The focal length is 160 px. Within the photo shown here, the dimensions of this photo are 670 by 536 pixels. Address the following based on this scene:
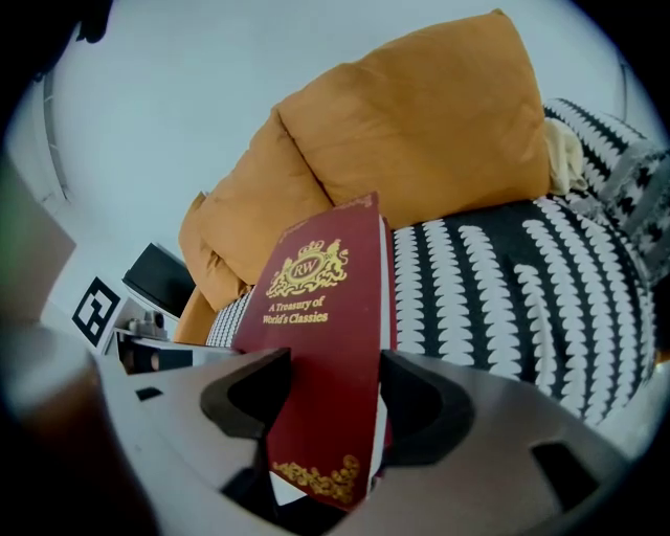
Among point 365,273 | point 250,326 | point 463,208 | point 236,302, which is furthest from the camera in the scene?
point 236,302

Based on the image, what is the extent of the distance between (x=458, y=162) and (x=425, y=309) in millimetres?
249

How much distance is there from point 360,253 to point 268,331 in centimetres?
9.6

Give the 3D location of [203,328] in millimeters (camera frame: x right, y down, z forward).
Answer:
(-706, 306, 666)

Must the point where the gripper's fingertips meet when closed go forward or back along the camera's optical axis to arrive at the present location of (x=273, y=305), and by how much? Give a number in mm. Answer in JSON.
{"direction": "forward", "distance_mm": 21}

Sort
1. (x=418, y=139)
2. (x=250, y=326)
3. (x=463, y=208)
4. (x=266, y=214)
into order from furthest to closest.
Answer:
(x=266, y=214) > (x=463, y=208) > (x=418, y=139) > (x=250, y=326)

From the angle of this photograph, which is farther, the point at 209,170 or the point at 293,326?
the point at 209,170

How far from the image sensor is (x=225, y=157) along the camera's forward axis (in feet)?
1.34

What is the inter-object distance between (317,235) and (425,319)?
192mm

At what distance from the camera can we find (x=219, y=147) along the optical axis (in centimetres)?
37.7

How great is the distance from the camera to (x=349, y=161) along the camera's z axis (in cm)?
25.7

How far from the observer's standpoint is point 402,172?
0.24 m

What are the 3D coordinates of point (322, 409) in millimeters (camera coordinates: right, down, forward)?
(-8, 81, 74)

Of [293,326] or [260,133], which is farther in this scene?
[260,133]

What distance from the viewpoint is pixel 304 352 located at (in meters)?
0.10

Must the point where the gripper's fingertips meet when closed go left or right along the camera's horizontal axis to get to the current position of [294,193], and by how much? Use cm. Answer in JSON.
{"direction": "left", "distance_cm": 8.3}

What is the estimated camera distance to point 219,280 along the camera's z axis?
1.879 feet

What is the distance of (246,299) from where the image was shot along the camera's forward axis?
580 mm

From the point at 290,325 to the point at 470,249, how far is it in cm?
28.9

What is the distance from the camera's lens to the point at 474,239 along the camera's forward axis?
0.22 m

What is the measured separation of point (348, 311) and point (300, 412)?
0.240ft

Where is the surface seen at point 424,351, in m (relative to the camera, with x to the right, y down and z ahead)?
(0.120, 0.110, 0.185)

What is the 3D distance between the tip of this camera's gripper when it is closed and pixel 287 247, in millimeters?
100

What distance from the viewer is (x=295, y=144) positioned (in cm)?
27.9

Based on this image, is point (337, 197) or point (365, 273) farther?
point (337, 197)

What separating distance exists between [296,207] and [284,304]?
0.890 ft

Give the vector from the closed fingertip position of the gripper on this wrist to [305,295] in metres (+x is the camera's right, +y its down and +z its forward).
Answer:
(-0.017, -0.034, 0.012)
